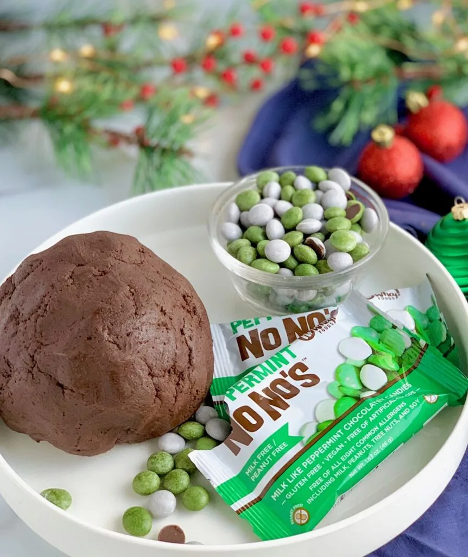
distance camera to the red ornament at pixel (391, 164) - 654 millimetres
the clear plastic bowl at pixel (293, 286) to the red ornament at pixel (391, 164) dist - 150 millimetres
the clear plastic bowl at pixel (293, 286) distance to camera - 542 millimetres
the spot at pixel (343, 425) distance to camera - 493 millimetres
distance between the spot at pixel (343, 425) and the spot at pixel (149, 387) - 92 millimetres
